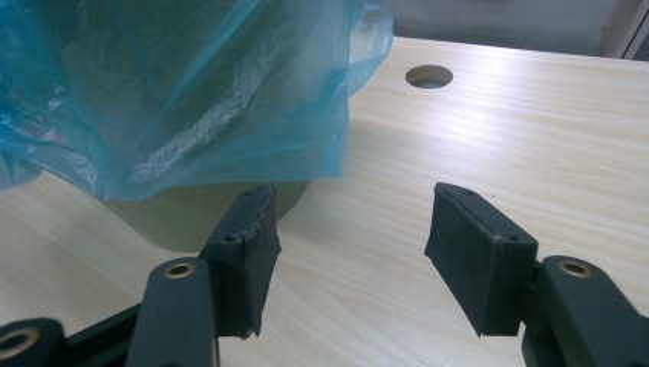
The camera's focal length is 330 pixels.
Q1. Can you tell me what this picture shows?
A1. A black two-fingered gripper is open above a light wood-grain surface, beside a container draped with a translucent blue plastic bag.

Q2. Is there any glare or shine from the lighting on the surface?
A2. Yes, a soft glare towards the right

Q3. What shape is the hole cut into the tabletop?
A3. Round

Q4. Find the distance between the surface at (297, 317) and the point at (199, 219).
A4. 8.8 centimetres.

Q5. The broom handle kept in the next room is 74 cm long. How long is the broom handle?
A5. 74 cm

